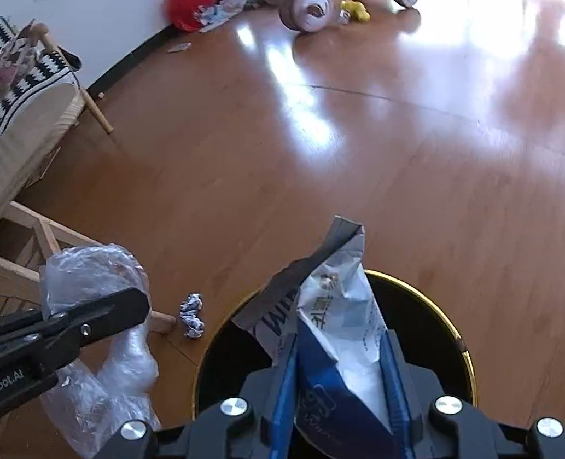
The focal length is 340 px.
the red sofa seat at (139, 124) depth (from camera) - no red sofa seat in view
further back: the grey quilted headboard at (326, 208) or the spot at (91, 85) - grey quilted headboard not visible
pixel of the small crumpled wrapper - (191, 314)
